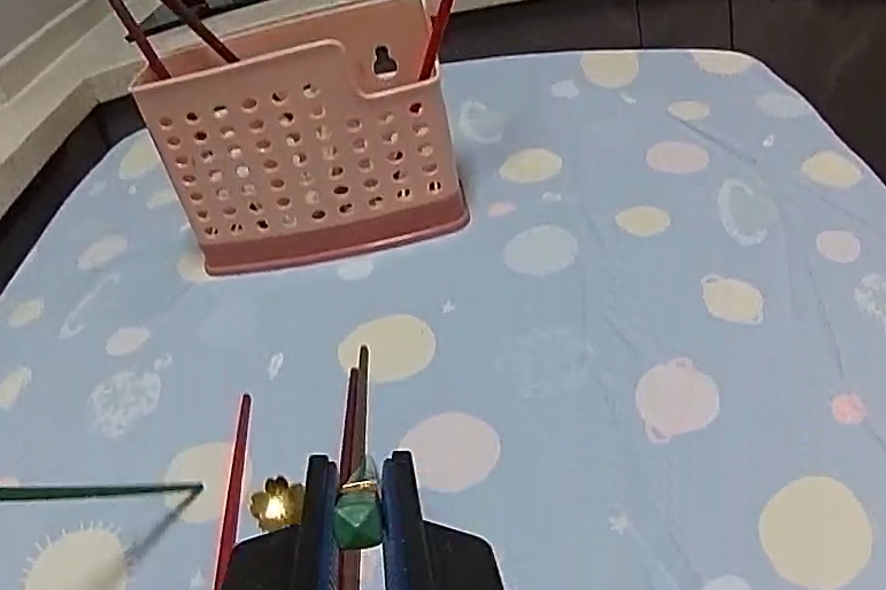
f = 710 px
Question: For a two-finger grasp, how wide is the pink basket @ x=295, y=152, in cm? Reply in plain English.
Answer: The pink basket @ x=295, y=152 measures 17.9 centimetres across.

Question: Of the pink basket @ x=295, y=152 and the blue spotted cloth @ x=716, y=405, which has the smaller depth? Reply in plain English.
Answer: Weighing the pink basket @ x=295, y=152 against the blue spotted cloth @ x=716, y=405 for camera distance, the nearer is the blue spotted cloth.

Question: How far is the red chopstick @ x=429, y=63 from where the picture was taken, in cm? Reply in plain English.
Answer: From the viewpoint of this photo, the red chopstick @ x=429, y=63 is 42.1 centimetres away.

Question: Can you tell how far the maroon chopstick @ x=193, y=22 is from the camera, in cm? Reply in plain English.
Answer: The estimated depth of the maroon chopstick @ x=193, y=22 from the camera is 41.5 centimetres.

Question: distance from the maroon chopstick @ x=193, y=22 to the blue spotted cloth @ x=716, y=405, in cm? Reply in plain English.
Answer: The straight-line distance between the maroon chopstick @ x=193, y=22 and the blue spotted cloth @ x=716, y=405 is 37.0 centimetres.

